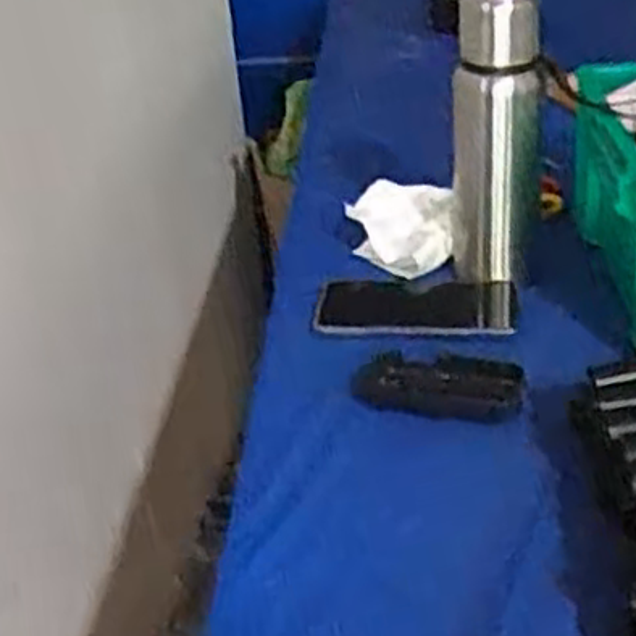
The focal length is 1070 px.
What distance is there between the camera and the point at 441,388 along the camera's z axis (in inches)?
29.06

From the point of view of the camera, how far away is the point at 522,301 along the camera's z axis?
86.2 cm

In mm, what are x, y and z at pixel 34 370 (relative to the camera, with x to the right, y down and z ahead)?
(-286, 53, 1113)

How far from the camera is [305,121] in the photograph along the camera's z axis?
4.905 ft

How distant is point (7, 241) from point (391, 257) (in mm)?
349

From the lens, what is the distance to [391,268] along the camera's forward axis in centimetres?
89.2

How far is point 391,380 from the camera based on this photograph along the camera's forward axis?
0.754 m

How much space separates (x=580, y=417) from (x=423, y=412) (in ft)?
0.349

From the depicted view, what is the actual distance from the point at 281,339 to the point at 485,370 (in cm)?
17.0

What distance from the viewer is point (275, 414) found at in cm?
73.3

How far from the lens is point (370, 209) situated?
0.929 metres

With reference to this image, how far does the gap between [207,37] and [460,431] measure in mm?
1084

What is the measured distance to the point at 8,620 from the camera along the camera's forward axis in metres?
1.072

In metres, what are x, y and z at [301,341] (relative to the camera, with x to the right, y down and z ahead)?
(-0.012, 0.018, 0.818)

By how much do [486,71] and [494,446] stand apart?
0.934 ft

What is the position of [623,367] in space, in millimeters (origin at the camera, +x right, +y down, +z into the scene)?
(197, 31, 670)

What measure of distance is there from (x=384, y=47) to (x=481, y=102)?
0.645 metres

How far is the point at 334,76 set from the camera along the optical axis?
4.800 feet
